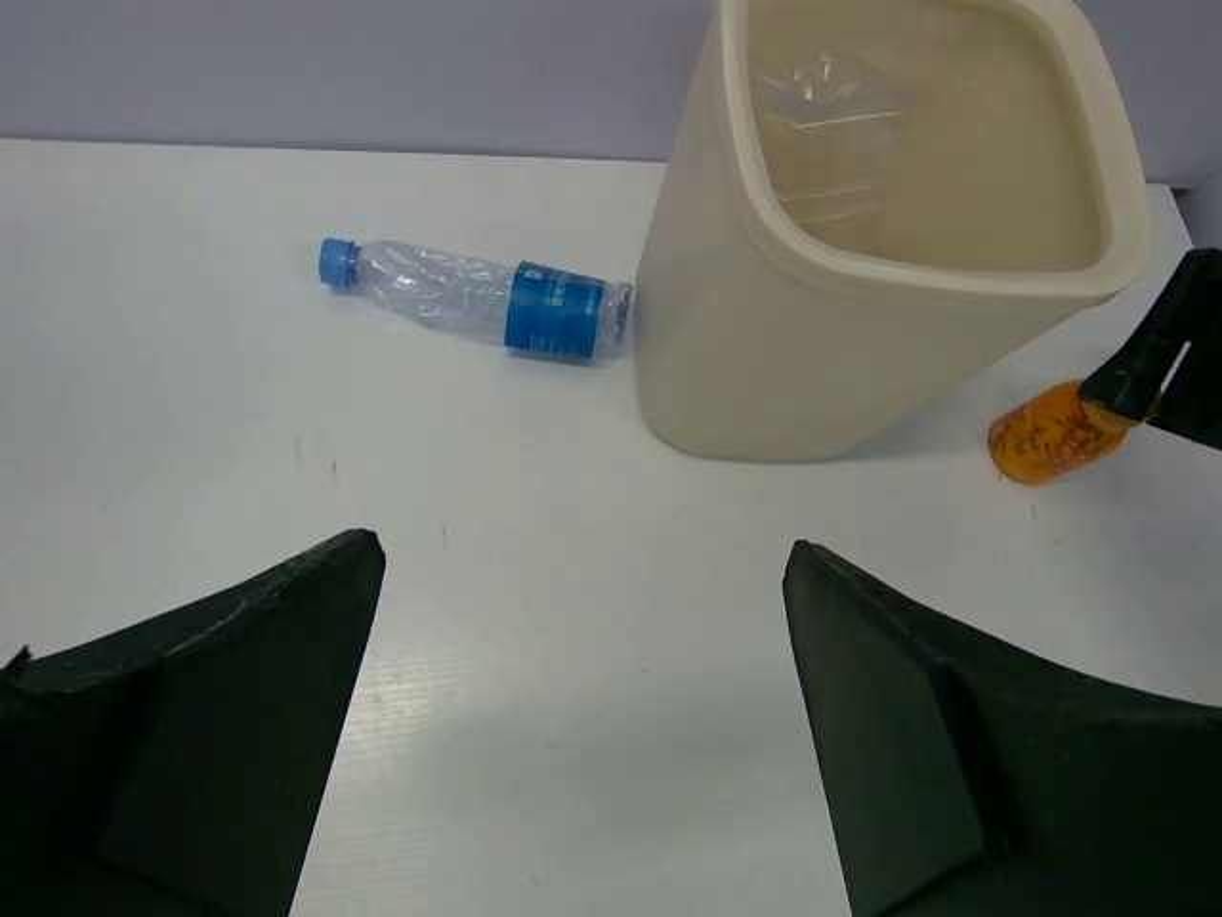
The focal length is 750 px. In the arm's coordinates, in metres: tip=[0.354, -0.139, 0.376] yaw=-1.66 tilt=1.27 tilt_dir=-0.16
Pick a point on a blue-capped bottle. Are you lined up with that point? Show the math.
Blue-capped bottle: pixel (527, 306)
Where the gripper would land if lowered straight down: (488, 696)
Gap right in the picture ≈ 0.008 m
Gap up in the picture ≈ 0.252 m
Picture right, in the arm's axes = (cos(yaw), sin(yaw)) = (cos(-1.66), sin(-1.66)) = (-0.089, -0.996)
Picture up, in the arm's axes = (-sin(yaw), cos(yaw)) = (0.996, -0.089)
Move = gap right * picture right + gap up * picture up = 0.008 * (-0.089, -0.996) + 0.252 * (0.996, -0.089) = (0.250, -0.030) m
New position = tip + move = (0.354, -0.139) + (0.250, -0.030) = (0.604, -0.169) m
Length of the move = sqrt(0.250^2 + (-0.030)^2) = 0.252 m
Lined up (within 0.02 m)? 0.252 >= 0.02, so no
